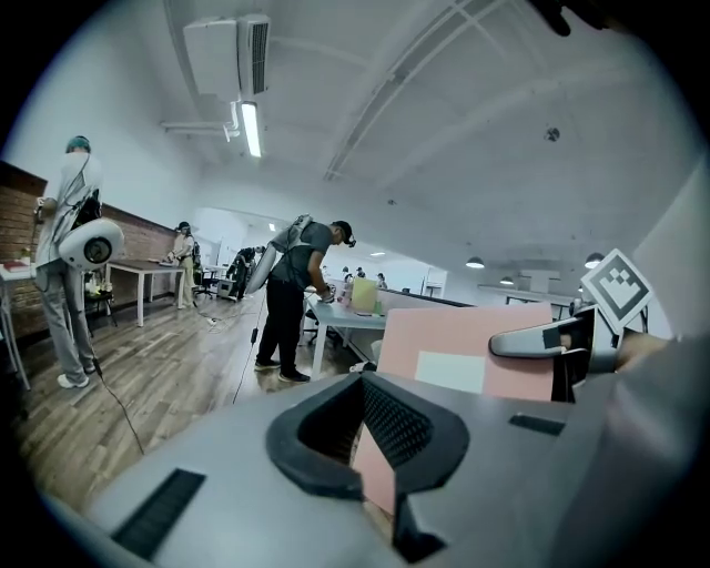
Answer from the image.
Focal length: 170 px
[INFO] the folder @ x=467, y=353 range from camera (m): 0.19
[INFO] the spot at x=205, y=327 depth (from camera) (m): 1.91
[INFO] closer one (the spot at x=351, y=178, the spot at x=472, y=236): spot at x=351, y=178
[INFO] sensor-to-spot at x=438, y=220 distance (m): 4.80
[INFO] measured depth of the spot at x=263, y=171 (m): 3.06
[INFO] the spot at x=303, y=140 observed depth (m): 2.38
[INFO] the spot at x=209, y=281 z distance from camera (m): 3.34
